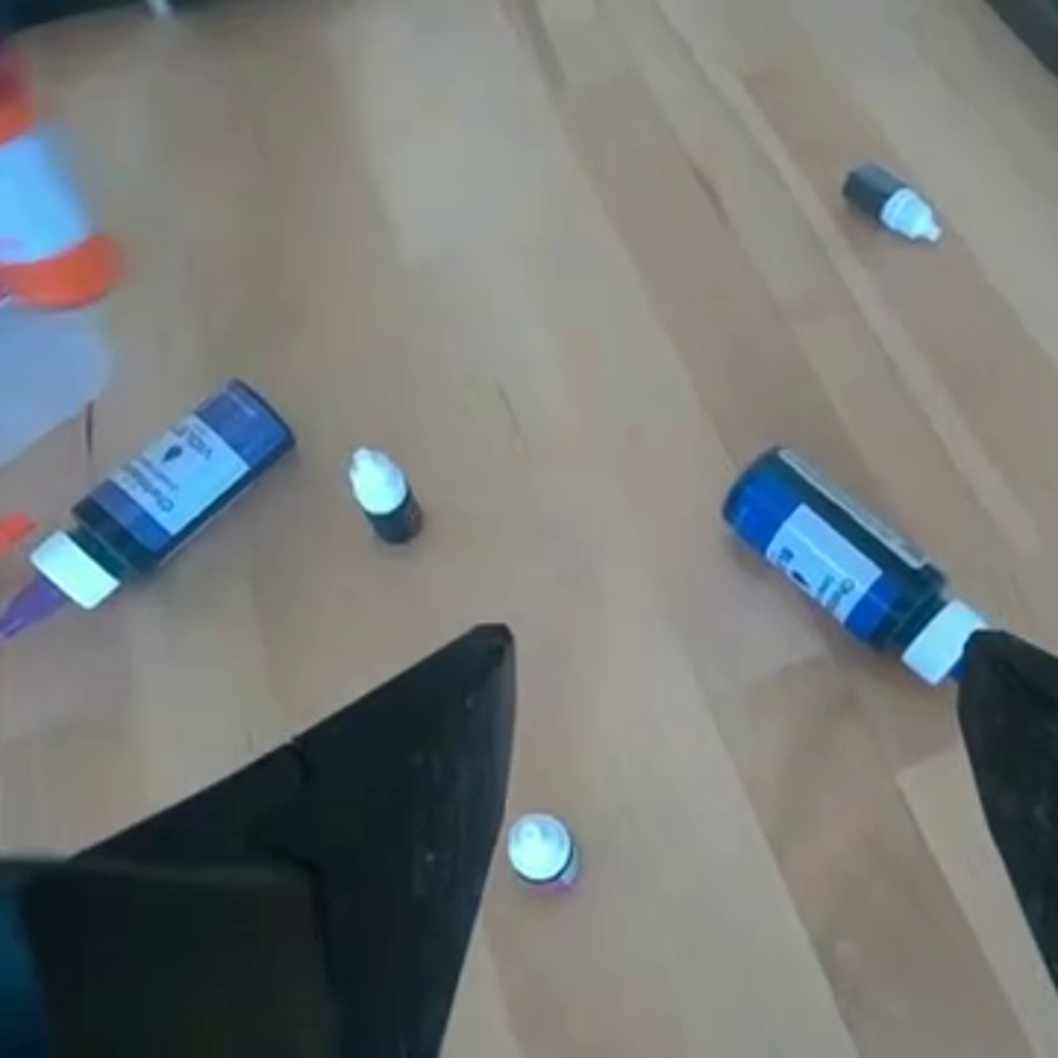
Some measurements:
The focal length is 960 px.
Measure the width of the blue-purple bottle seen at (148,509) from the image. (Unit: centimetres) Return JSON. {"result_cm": 3.5}
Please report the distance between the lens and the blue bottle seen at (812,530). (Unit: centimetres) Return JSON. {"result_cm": 32.4}
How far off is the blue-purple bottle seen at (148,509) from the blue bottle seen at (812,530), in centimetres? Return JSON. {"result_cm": 23.3}
